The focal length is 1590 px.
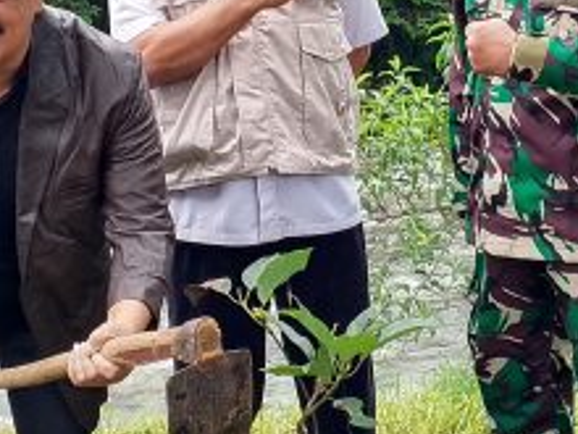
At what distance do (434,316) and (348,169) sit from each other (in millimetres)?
4665

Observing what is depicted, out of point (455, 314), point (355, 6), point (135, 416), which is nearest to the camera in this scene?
point (355, 6)

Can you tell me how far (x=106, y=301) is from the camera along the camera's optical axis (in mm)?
3198

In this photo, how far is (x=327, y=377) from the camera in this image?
8.81ft

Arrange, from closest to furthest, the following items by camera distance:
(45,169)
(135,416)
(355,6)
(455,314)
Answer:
(45,169) < (355,6) < (135,416) < (455,314)

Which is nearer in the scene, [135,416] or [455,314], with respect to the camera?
[135,416]

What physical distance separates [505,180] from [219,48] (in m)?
0.66

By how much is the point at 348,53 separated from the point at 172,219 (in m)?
0.61

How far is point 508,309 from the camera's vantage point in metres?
3.31

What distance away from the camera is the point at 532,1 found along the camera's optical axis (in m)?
3.21

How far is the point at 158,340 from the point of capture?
2.68m

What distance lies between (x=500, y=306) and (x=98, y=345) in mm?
922

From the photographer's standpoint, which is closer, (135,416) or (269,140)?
(269,140)

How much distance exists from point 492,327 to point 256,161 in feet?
1.99

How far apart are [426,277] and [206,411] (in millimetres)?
4750

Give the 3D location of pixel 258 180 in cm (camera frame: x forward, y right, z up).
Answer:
(340, -6, 8)

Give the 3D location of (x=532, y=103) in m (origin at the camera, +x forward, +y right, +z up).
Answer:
(3.22, 0.50, 0.23)

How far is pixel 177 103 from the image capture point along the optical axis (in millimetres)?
3436

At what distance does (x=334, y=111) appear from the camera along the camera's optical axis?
3493 millimetres

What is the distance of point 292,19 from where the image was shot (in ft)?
11.3

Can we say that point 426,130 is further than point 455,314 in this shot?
No

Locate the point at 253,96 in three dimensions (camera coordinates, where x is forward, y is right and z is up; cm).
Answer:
(338, -7, 26)

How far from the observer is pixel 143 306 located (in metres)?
3.03
